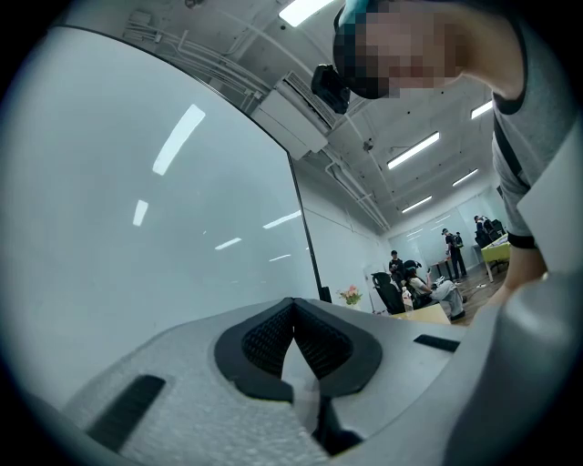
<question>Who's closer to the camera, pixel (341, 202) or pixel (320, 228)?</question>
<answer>pixel (320, 228)</answer>
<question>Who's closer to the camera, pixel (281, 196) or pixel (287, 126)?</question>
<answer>pixel (281, 196)</answer>
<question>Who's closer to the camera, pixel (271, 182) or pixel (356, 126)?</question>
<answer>pixel (271, 182)</answer>
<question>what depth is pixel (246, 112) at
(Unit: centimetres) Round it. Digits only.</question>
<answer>141</answer>
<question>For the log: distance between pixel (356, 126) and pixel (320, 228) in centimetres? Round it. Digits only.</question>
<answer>217</answer>
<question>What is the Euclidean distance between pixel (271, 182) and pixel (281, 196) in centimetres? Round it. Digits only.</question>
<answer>5</answer>
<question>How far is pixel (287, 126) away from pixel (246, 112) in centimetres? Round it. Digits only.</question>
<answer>59</answer>
